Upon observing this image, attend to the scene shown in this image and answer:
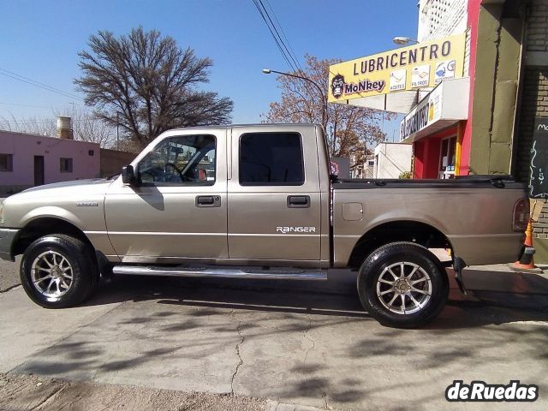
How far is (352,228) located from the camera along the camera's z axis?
4598 mm

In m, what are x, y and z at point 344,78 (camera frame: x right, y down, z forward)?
(2.18, -3.92, 13.23)

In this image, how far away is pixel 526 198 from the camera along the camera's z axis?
175 inches

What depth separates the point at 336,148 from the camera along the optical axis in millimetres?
33062

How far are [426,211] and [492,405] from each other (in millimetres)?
1916

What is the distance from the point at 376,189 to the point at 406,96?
998 cm

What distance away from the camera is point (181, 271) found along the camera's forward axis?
16.0 ft

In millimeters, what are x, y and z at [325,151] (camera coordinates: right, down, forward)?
(576, -595, 4773)

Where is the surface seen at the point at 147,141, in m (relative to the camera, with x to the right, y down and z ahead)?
(-12.63, -6.38, 42.97)

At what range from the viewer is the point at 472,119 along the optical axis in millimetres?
8109

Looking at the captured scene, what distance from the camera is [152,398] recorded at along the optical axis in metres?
3.21

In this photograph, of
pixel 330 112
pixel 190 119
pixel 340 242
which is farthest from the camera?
pixel 190 119

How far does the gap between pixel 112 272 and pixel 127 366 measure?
6.54 feet

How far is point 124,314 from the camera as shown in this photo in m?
4.90

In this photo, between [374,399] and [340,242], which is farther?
[340,242]

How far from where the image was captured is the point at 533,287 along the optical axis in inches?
247

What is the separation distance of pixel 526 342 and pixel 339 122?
93.6 feet

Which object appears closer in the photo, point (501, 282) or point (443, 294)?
point (443, 294)

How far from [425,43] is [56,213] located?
8891 mm

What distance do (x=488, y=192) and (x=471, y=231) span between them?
0.44 metres

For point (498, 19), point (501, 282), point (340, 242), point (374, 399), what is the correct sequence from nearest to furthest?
point (374, 399) → point (340, 242) → point (501, 282) → point (498, 19)

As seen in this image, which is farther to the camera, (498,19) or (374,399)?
(498,19)

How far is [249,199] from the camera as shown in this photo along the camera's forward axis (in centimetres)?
470
